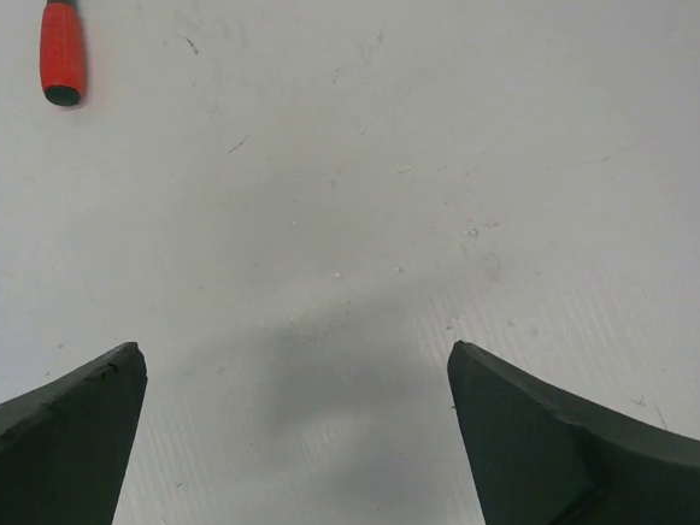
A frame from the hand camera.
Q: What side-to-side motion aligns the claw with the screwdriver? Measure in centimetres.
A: 13.2 to the left
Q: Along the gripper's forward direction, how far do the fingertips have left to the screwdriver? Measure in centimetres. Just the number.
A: 20.6
